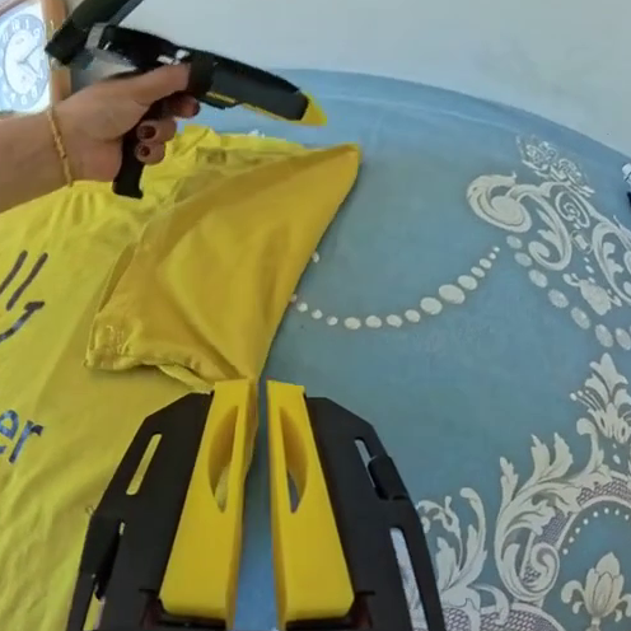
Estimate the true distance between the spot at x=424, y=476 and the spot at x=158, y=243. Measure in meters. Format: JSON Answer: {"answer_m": 0.282}
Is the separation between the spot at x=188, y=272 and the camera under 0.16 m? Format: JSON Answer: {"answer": false}
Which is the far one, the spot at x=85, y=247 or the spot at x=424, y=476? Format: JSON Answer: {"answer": "spot at x=85, y=247"}
